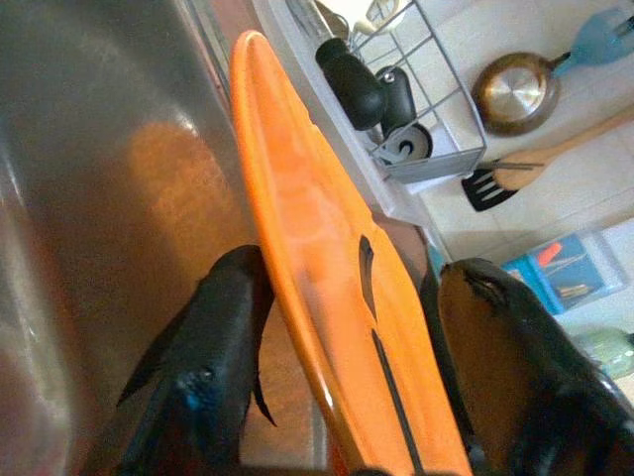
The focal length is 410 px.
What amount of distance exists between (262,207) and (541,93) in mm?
734

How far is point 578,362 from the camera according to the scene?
0.209 ft

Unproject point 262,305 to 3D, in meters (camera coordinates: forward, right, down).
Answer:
(0.078, -0.011, 0.013)

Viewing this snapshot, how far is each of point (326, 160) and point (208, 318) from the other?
0.116 m

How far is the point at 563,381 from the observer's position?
0.060m

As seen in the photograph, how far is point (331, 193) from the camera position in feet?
0.534

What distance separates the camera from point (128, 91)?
0.641 ft

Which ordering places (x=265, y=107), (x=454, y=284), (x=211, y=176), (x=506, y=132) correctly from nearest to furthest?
1. (x=454, y=284)
2. (x=265, y=107)
3. (x=211, y=176)
4. (x=506, y=132)

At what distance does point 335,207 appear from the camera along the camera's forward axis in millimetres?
162

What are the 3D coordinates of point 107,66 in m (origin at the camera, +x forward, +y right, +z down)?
(0.197, -0.107, -0.087)

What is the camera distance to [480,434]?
0.246 ft

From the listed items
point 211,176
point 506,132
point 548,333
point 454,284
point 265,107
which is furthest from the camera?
point 506,132

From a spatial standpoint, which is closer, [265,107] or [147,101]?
[265,107]

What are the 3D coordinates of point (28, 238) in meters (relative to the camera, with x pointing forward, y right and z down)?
(0.205, -0.151, -0.001)

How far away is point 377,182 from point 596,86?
0.545 metres

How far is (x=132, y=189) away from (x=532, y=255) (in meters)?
0.668

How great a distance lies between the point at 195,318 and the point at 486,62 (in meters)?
0.783

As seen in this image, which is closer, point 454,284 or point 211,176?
point 454,284

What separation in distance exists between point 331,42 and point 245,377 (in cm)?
34.0

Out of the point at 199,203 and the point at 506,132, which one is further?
the point at 506,132

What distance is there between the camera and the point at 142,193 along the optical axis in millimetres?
194

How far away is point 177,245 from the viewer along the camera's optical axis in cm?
18.7

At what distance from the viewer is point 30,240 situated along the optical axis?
20.5cm
